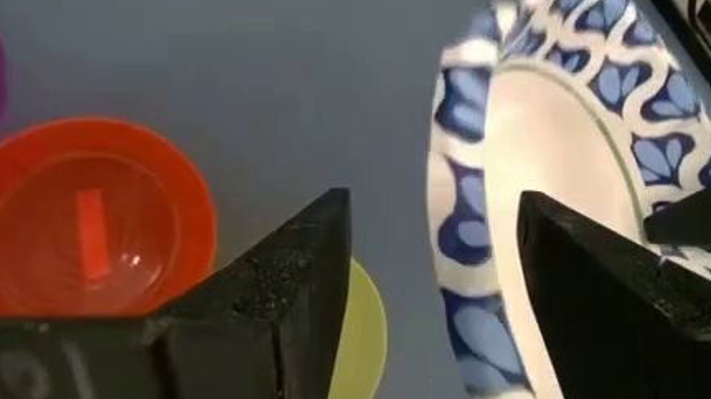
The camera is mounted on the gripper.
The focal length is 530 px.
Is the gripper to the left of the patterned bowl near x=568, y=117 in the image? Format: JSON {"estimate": true}
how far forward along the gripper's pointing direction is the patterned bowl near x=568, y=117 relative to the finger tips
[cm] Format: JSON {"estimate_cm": 10.5}
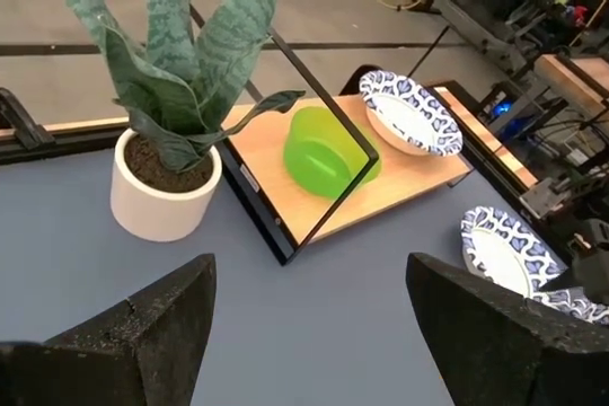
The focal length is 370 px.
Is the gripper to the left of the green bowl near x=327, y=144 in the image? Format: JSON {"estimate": true}
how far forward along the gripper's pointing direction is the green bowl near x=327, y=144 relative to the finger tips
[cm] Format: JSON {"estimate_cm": 26.9}
